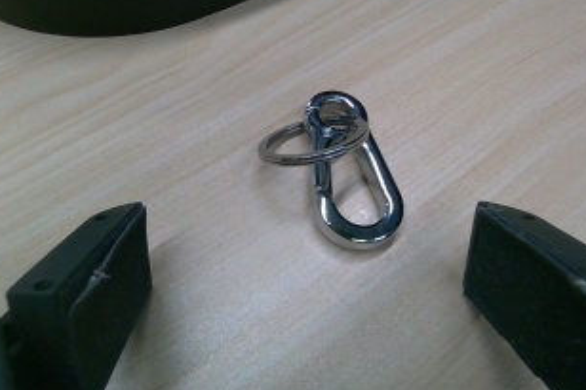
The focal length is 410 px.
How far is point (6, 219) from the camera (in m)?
0.111
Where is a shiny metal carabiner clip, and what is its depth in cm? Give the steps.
Pixel: (333, 124)
Endpoints: (303, 120), (393, 231)
Apparent span = sqrt((393 - 303)^2 + (231 - 120)^2) = 143 px
Actual span: about 4.2 cm
Distance from the camera = focal length * actual span / apparent span = 410 * 4.2 / 143 = 12.0 cm
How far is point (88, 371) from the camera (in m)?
0.064
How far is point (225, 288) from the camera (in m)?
0.103
